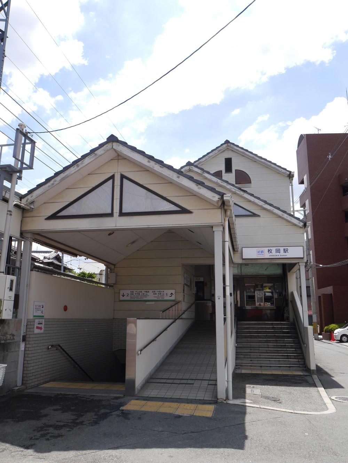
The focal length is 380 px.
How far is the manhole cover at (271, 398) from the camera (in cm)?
748.8
